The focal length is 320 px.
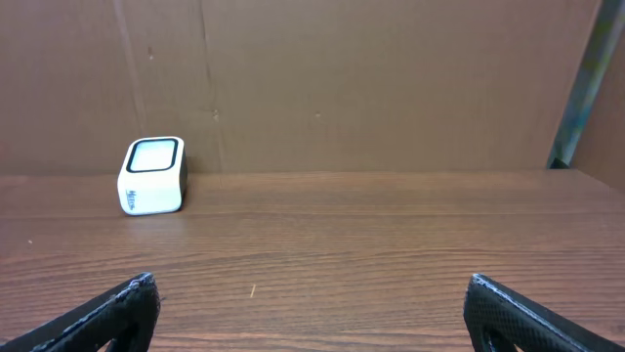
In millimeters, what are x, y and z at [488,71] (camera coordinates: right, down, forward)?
(331, -190, 581)

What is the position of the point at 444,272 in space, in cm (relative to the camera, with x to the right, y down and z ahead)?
(16.2, 11.7, 37.8)

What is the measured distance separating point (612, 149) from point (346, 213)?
528 millimetres

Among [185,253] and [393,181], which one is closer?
[185,253]

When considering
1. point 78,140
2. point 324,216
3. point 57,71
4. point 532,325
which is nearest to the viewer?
point 532,325

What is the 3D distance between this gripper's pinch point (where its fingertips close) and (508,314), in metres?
0.052

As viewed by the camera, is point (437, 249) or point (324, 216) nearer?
point (437, 249)

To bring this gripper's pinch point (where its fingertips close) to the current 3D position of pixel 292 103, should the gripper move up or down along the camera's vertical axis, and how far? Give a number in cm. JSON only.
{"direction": "up", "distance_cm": 17.0}

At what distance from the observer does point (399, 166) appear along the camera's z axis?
0.656 metres

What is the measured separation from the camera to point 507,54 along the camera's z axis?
0.569 metres

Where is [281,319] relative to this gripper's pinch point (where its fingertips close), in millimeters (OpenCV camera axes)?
(-28, 109, 221)

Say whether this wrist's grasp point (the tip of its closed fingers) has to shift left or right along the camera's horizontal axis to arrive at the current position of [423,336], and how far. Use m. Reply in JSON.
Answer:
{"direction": "right", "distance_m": 0.108}

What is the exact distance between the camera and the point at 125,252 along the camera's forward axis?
41.1 cm

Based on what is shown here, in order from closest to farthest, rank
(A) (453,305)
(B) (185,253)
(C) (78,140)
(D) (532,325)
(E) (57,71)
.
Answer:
(D) (532,325) → (A) (453,305) → (B) (185,253) → (E) (57,71) → (C) (78,140)

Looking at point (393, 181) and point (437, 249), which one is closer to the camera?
point (437, 249)

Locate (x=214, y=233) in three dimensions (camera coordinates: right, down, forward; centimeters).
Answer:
(-13.6, 8.4, 45.3)

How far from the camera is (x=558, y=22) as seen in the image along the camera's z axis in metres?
0.549

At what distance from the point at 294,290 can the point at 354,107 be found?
0.376 meters

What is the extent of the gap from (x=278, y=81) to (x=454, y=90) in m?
0.330

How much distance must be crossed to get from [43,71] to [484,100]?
2.687ft

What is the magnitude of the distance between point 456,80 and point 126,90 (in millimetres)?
614

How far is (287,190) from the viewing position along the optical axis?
578 millimetres

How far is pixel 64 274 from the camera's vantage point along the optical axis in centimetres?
37.4

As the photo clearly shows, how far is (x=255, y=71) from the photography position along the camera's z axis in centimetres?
57.4

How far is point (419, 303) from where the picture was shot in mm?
333

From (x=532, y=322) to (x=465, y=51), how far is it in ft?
1.989

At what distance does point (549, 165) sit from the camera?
665 millimetres
